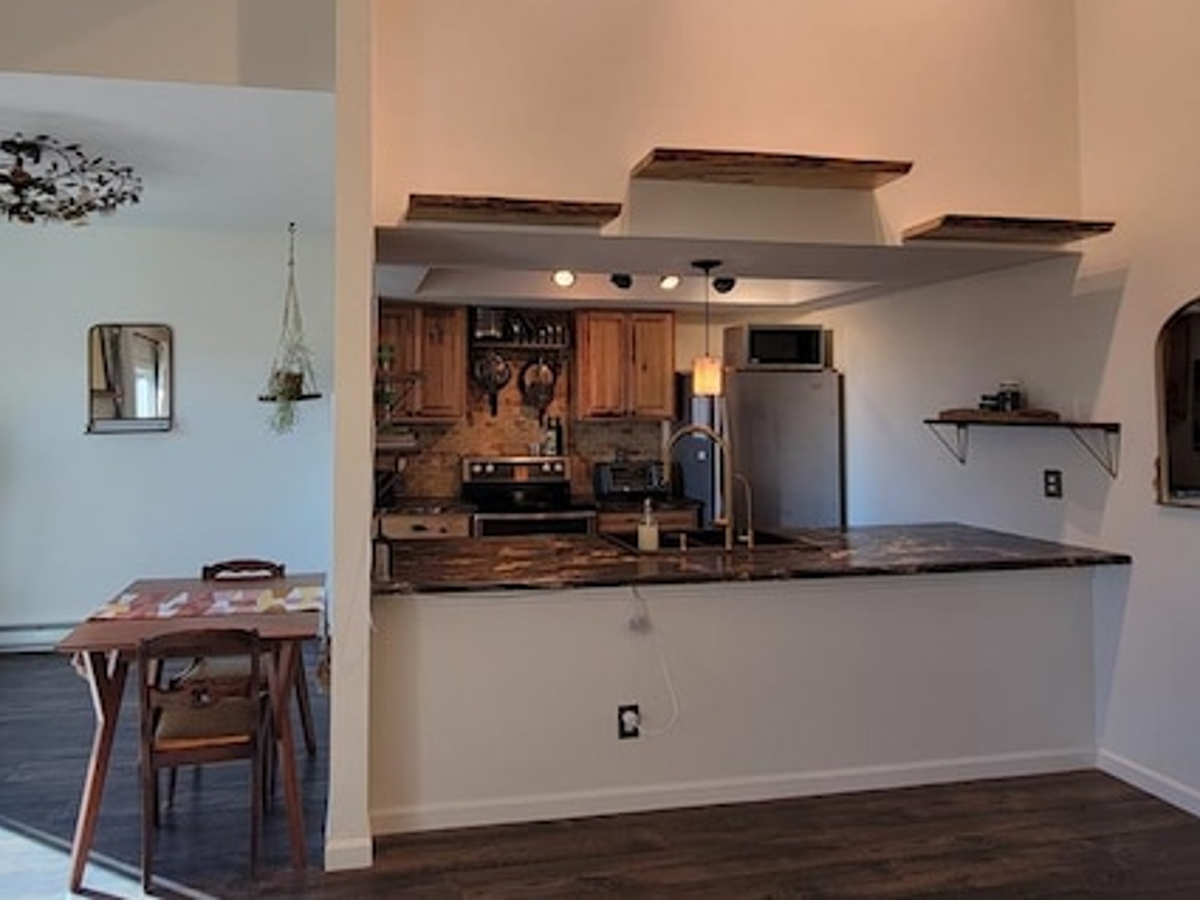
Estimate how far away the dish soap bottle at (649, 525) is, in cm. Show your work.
Opposite edges: (647, 497), (649, 552)
Actual size ≈ 22.8 cm
Size in the image = √((649 - 647)² + (552 - 497)²) = 55 px
Focal length ≈ 870 px
Distance from the camera = focal length × actual size / size in the image = 870 × 22.8 / 55 = 360.7 cm
